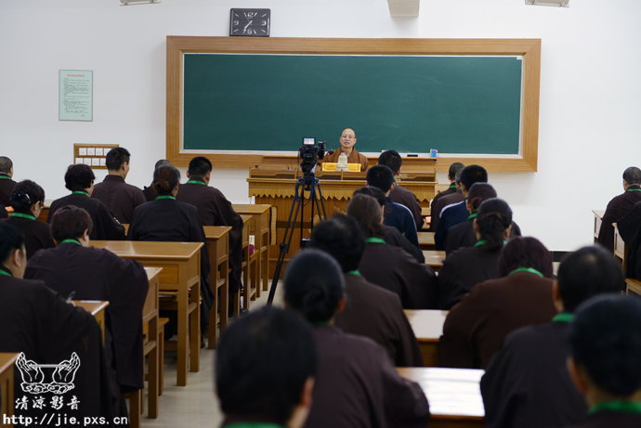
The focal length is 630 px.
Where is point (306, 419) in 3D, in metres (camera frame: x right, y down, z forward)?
(-0.03, 0.44, 1.34)

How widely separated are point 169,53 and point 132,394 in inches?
215

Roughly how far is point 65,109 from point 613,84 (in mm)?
6610

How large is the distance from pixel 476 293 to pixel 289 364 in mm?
1394

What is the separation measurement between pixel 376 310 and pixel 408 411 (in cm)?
48

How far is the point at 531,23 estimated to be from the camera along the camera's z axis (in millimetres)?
7234

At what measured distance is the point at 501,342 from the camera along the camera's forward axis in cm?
206

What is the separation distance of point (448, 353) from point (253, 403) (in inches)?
59.4

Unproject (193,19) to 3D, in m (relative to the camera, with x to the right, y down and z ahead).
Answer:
(-1.53, -2.34, 7.55)

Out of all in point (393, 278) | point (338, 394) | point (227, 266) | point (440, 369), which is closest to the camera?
point (338, 394)

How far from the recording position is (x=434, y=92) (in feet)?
24.5

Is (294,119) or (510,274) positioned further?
(294,119)

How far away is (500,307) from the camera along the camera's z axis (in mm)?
2057

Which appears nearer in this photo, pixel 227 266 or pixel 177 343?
pixel 177 343

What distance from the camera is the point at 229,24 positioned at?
7.52 meters

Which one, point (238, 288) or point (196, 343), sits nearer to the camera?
point (196, 343)

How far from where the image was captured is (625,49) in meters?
7.25

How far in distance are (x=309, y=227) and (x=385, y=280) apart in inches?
132

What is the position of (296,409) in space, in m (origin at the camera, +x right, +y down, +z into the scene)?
(-0.03, 0.27, 0.87)

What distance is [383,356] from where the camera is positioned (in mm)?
1450

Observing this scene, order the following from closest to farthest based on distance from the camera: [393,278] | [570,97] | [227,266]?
[393,278] → [227,266] → [570,97]

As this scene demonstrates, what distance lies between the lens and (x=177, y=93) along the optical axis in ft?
24.8

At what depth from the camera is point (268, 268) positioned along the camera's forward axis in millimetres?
6137
